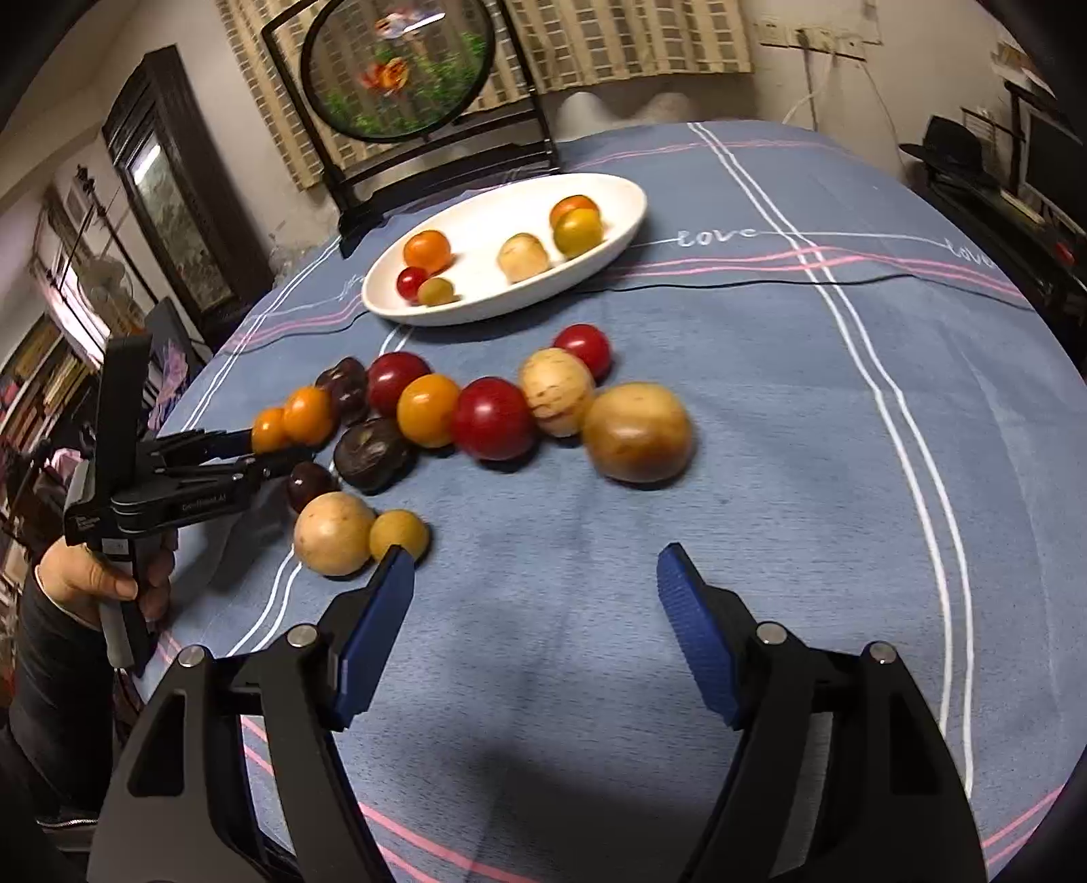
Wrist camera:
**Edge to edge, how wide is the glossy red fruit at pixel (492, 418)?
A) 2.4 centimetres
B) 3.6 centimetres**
B

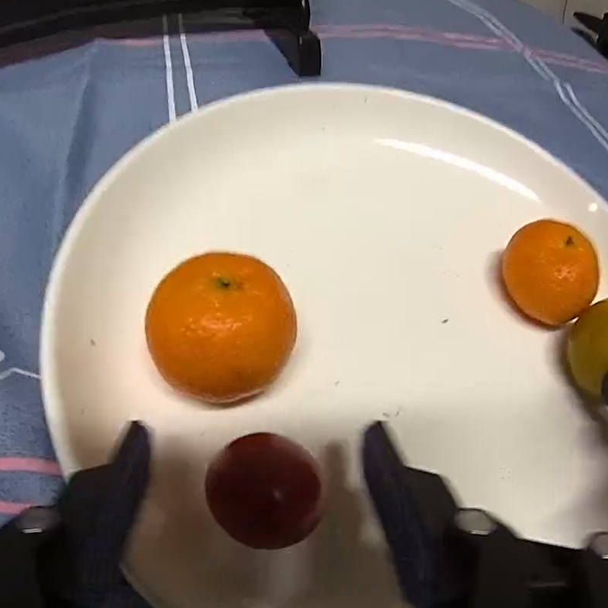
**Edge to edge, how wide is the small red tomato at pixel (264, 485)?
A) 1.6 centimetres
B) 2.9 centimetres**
B

